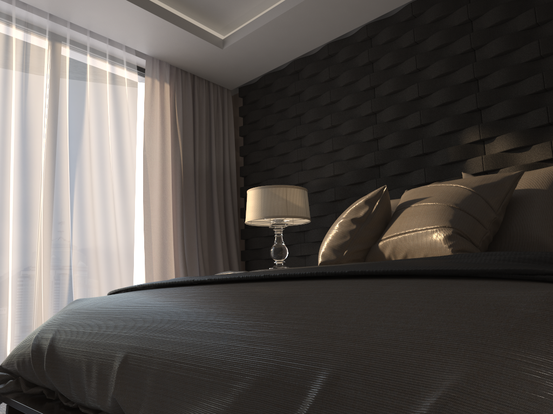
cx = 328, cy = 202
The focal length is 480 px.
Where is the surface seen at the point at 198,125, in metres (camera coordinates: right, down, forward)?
(-1.17, -0.69, 4.28)

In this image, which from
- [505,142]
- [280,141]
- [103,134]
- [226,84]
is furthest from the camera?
[226,84]

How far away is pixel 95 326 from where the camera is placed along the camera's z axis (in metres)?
1.31

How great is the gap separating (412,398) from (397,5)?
3.25 m

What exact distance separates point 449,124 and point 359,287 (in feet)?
7.71

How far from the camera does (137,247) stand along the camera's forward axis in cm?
367

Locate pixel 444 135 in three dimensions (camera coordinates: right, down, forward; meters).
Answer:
(0.75, -0.44, 3.09)

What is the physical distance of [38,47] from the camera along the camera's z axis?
321cm

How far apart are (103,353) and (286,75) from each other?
3.39 meters

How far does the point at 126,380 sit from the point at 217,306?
11.2 inches

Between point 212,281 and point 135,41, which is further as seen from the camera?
point 135,41

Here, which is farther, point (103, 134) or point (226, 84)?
point (226, 84)

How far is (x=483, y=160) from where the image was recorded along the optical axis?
2869mm

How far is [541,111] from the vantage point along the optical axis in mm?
2656

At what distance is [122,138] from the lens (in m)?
3.67

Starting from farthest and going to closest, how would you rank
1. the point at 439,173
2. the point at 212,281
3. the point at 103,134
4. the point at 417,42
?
the point at 103,134 > the point at 417,42 > the point at 439,173 > the point at 212,281

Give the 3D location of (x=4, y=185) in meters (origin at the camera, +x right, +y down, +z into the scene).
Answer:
(-1.99, -0.10, 2.91)

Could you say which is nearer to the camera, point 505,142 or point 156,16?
point 505,142

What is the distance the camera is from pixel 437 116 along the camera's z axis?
3.13m

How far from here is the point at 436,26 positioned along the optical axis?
3213 millimetres

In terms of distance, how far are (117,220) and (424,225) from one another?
2.62 m

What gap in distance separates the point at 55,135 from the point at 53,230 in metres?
0.66

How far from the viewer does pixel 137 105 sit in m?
3.84
